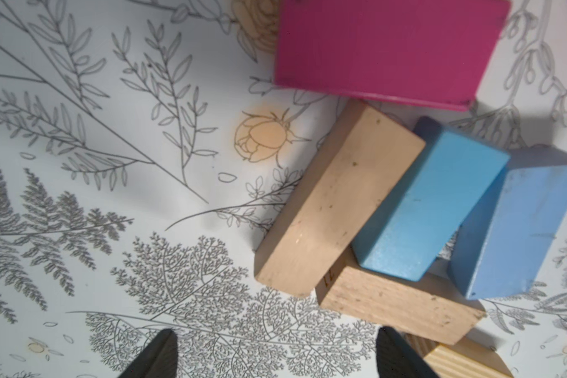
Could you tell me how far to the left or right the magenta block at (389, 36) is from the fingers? right: 3.1 centimeters
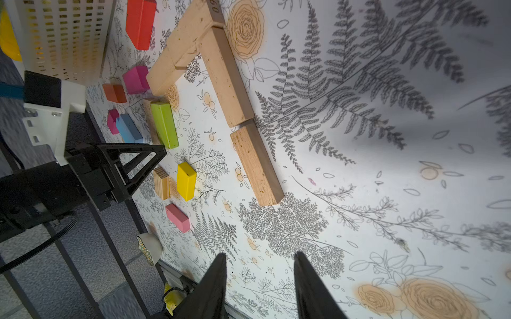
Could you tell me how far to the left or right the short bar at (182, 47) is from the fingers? left: 7.8 centimeters
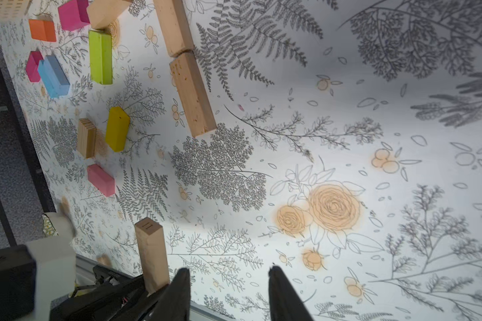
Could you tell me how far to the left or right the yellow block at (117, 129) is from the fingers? left: 15.8 centimeters
